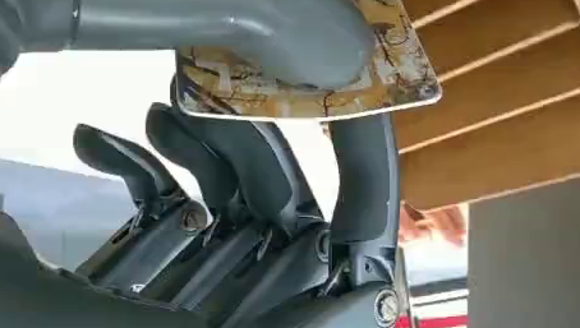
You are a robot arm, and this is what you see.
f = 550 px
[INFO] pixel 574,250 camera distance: 27.2 cm.
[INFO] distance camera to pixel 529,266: 28.5 cm.
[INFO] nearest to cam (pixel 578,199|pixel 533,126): Pixel 533,126.
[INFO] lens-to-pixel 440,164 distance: 23.4 cm.
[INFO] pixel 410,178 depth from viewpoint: 24.2 cm.
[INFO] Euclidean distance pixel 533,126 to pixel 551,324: 11.5 cm.
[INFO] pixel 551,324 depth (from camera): 26.3 cm.
